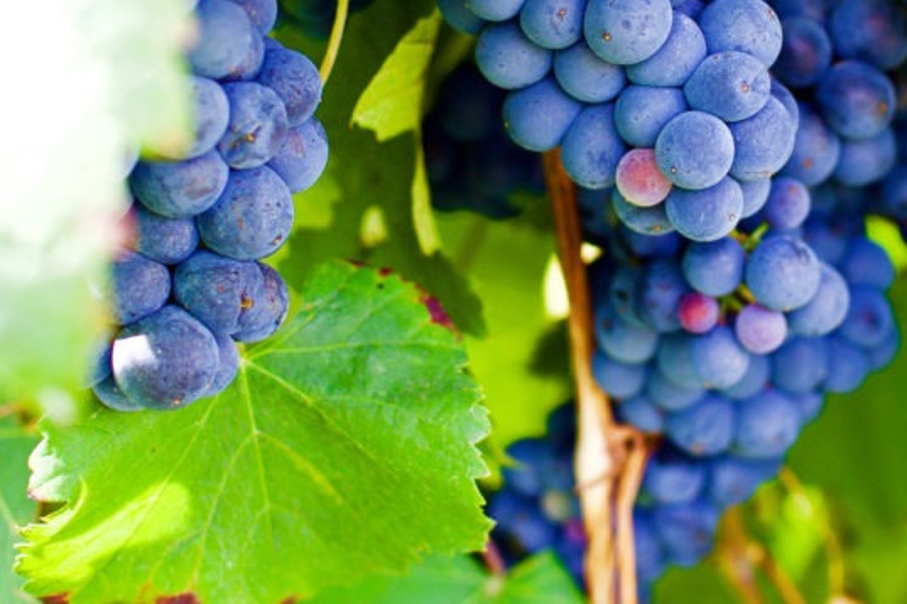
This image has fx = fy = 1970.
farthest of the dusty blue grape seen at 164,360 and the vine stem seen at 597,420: The vine stem.
